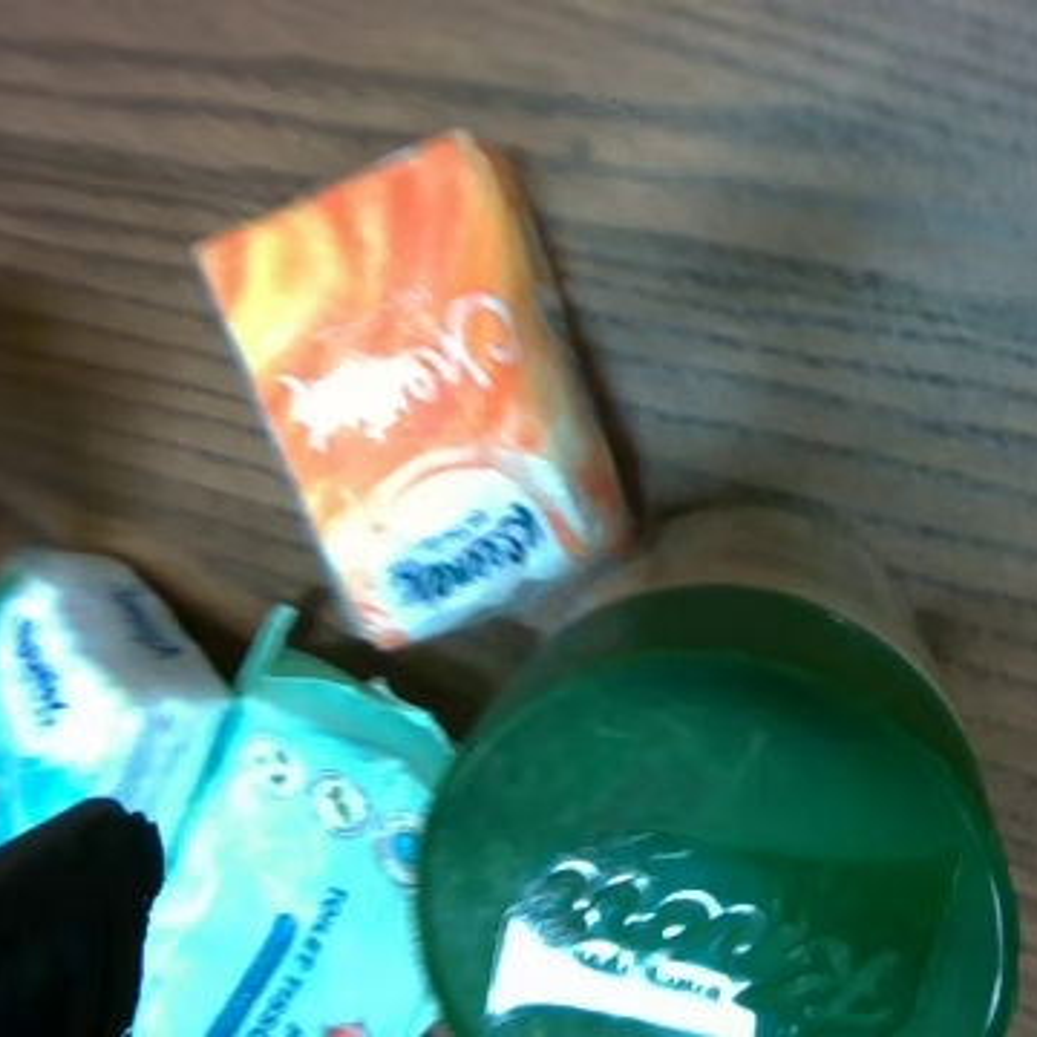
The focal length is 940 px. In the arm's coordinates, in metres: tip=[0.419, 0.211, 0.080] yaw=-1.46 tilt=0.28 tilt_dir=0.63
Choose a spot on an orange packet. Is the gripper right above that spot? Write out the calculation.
Orange packet: at (381, 286)
Spot straight below the gripper: (629, 857)
Offset right in the picture ≈ -0.050 m
Offset up in the picture ≈ 0.060 m
Picture right, in the arm's axes = (cos(yaw), sin(yaw)) = (cos(-1.46), sin(-1.46)) = (0.111, -0.994)
Picture up, in the arm's axes = (-sin(yaw), cos(yaw)) = (0.994, 0.111)
Move = offset right × picture right + offset up × picture up = -0.050 × (0.111, -0.994) + 0.060 × (0.994, 0.111) = (0.054, 0.056) m
New position = tip + move = (0.419, 0.211) + (0.054, 0.056) = (0.473, 0.267) m
Distance to move = √(0.054² + 0.056²) = 0.078 m
Lined up (within 0.02 m)? 0.078 ≥ 0.02, so no
